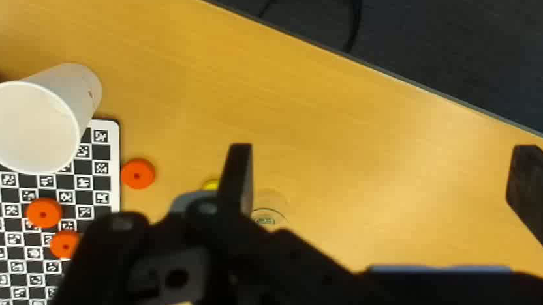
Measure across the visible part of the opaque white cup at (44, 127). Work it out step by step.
Real size ≈ 8.9 cm
Edge pixels: (28, 77), (58, 170)
Apparent size = √((58 − 28)² + (170 − 77)²) = 98 px
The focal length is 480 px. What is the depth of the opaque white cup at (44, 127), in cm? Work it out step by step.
Distance from the camera = focal length × real size ÷ apparent size = 480 × 8.9 ÷ 98 = 43.6 cm
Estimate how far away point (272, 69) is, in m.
0.518
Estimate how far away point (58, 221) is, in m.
0.553
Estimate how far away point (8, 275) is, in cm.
57.9
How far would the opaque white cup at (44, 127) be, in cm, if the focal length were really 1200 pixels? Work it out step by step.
Distance from the camera = focal length × real size ÷ apparent size = 1200 × 8.9 ÷ 98 = 109.0 cm
